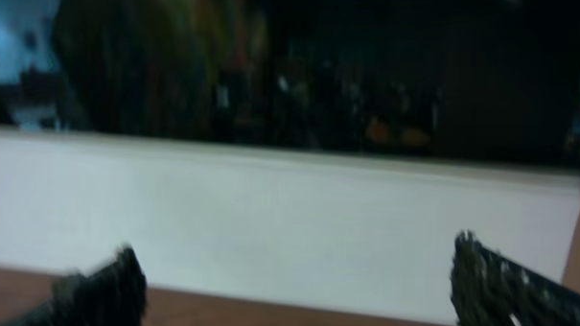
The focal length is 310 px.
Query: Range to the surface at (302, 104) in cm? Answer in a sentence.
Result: The surface at (302, 104) is at a depth of 66.3 centimetres.
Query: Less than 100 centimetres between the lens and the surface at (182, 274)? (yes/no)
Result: Yes.
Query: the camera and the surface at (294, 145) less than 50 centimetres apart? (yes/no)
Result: No.
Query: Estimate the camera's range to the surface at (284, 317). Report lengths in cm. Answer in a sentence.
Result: The surface at (284, 317) has a depth from the camera of 73.0 centimetres.
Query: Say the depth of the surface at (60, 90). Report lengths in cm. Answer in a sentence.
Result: The depth of the surface at (60, 90) is 72.6 centimetres.
